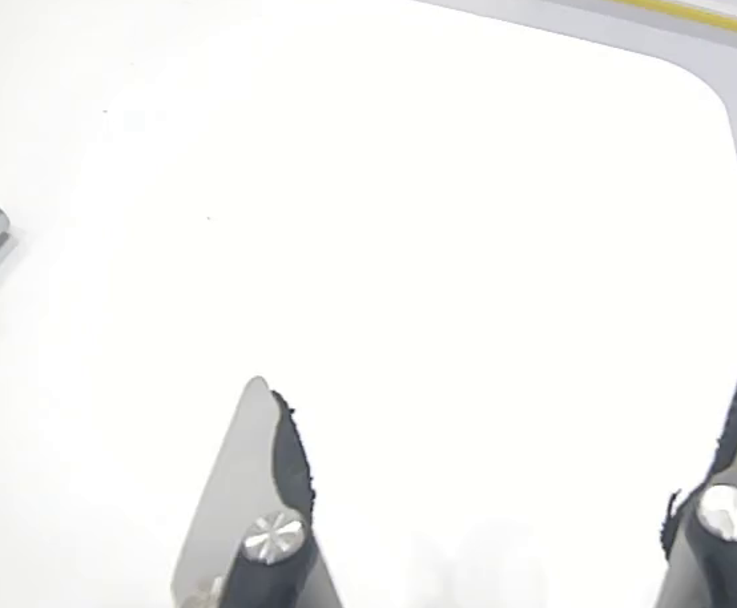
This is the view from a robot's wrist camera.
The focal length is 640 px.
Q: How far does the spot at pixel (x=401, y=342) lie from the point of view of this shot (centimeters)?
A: 26.9 centimeters
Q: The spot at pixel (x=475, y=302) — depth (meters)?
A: 0.284 meters
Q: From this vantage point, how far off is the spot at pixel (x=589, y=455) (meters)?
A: 0.235 meters
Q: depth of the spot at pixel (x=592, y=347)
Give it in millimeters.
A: 269 millimeters
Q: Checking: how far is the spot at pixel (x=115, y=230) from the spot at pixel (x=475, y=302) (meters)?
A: 0.159 meters
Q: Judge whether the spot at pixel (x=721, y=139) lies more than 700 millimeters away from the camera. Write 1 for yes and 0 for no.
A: 0
